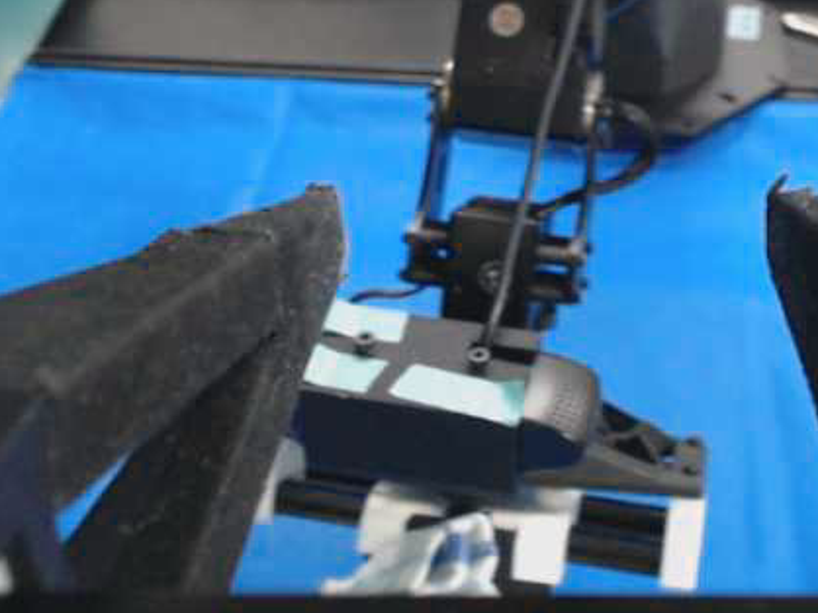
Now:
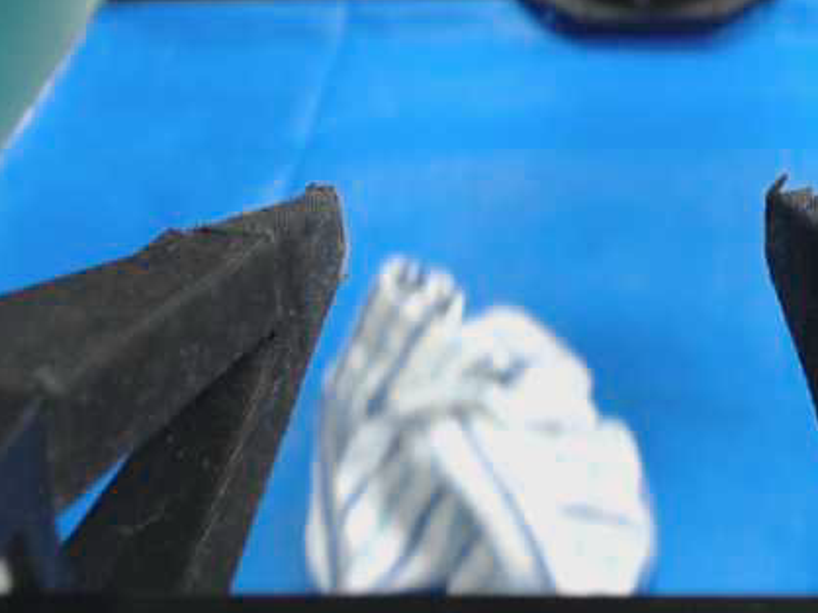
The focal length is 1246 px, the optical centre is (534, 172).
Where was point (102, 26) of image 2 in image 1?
[24, 91]
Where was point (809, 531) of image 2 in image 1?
out of view
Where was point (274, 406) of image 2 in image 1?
on the gripper
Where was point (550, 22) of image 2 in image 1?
hidden
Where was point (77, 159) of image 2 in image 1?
out of view
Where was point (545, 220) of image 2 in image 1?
hidden
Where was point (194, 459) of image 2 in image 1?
on the gripper
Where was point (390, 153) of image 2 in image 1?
hidden
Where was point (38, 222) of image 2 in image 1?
out of view
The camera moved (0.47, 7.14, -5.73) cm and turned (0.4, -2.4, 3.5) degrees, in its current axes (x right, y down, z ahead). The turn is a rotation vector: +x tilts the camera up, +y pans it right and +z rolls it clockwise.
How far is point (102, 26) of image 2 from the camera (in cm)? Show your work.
In image 1: (24, 91)
Lens distortion: small
Corrected for the turn = (24, 91) rotated by (-0.4, 2.4, -3.5) degrees = (80, 130)
Shift in y = 130 - 26 = 104 px
Pixels from centre = 130 - 172 = -42 px
Depth = (focal length × move down - pixels from centre × move ahead) / shift = (1246 × 7.14 - (-42) × (-5.73)) / 104 = (8896.44 - 240.66) / 104 = 8655.78 / 104 = 83.2 cm
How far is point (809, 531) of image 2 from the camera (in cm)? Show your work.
In image 1: out of view, so can't triangulate
Depth ≈ 46.7 cm
